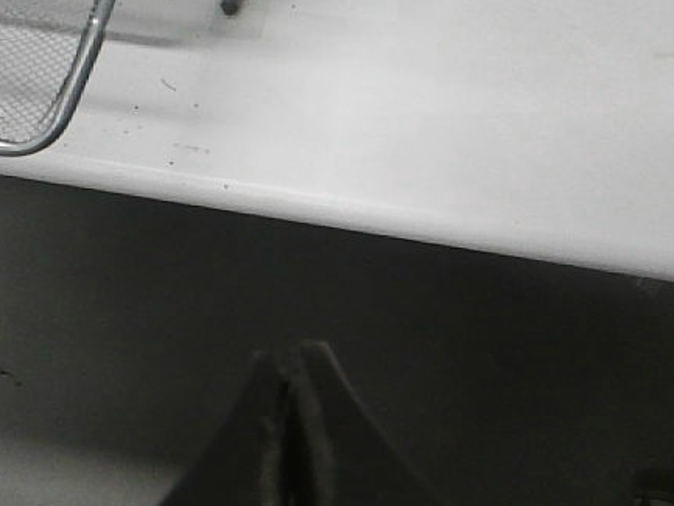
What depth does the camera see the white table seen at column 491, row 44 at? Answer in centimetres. 43.3 cm
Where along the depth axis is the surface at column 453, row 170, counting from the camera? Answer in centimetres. 40.0 cm
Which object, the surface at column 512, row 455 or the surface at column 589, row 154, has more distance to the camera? the surface at column 512, row 455
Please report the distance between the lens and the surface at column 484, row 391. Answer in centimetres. 109.4 cm
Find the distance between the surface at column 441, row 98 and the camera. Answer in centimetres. 41.7 cm
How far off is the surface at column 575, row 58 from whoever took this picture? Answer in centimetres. 43.0 cm
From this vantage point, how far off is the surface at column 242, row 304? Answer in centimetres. 113.4 cm
